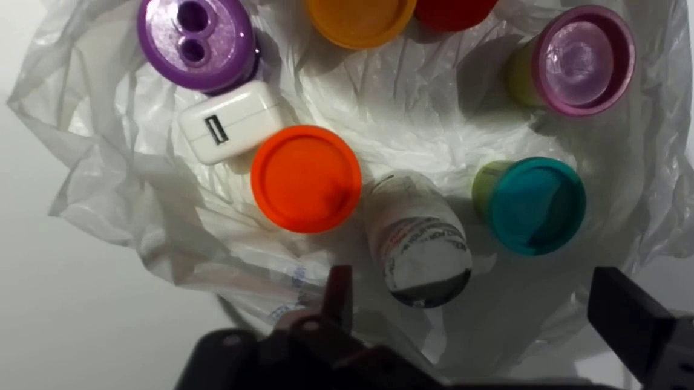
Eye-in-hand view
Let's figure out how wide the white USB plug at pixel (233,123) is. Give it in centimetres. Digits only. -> 2.7
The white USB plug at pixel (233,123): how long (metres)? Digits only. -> 0.043
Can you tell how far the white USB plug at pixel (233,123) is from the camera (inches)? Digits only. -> 8.0
